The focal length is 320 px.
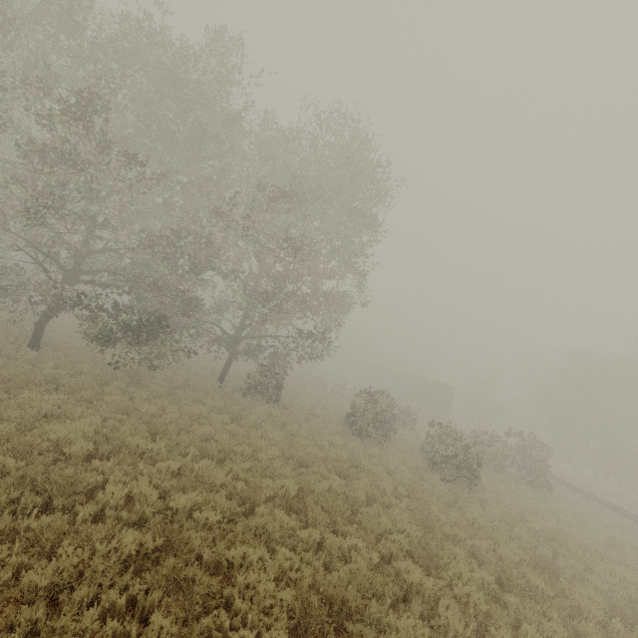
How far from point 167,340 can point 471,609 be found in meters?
13.5

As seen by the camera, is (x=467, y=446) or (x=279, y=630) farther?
(x=467, y=446)

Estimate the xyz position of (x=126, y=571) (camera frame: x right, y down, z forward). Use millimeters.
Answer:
(-3104, 4066, 5133)

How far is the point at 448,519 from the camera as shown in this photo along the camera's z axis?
35.1 ft

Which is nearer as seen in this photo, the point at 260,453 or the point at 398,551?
the point at 398,551

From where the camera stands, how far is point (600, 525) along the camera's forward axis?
15.9 metres

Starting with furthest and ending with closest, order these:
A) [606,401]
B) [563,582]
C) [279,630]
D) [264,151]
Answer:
1. [606,401]
2. [264,151]
3. [563,582]
4. [279,630]

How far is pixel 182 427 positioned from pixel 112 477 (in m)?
4.16

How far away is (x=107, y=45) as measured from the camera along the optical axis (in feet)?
39.8

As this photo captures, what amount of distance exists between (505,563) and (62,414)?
12.9 metres

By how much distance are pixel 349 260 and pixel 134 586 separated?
50.4 ft

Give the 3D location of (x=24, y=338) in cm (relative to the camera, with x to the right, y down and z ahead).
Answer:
(-1498, 99, 1622)

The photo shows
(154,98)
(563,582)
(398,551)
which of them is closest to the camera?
(398,551)

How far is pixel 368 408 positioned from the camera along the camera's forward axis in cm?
1909

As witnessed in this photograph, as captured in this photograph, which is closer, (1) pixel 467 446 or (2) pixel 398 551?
(2) pixel 398 551

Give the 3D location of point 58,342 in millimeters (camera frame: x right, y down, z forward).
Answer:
(-13828, 1243, 16922)

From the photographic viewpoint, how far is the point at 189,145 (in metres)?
15.4

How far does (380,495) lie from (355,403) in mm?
9186

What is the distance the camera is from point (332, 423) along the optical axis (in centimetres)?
1970

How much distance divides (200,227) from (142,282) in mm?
4380

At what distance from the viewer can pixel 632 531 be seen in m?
16.9
